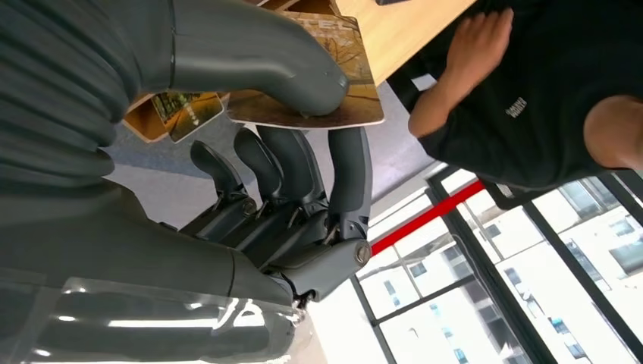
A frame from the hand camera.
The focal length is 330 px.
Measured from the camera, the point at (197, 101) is 27 cm away.
